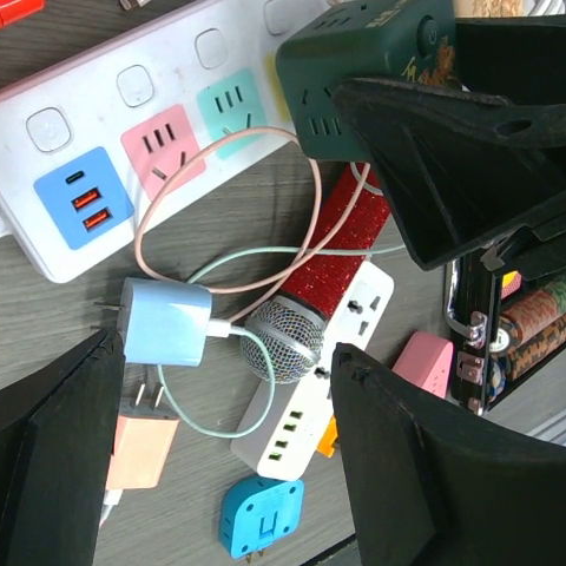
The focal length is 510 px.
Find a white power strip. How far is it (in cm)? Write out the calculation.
Location: (277, 447)
Opposite edges: (256, 472), (393, 285)
Size in pixels = sqrt((393 - 256)^2 + (472 - 285)^2) = 232 px
Real size: about 15.9 cm
Distance = focal length * real size / size in pixels = 510 * 15.9 / 232 = 35.0 cm
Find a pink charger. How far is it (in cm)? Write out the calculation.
Location: (423, 362)
Opposite edges: (404, 349), (450, 372)
Size in pixels = sqrt((450 - 404)^2 + (372 - 349)^2) = 51 px
Real size: about 4.6 cm
Distance = focal length * real size / size in pixels = 510 * 4.6 / 51 = 46.0 cm
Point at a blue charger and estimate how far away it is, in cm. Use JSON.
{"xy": [261, 509], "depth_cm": 36.7}
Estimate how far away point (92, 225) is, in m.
0.223
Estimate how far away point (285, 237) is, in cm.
32.9
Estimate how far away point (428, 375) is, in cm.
41.2
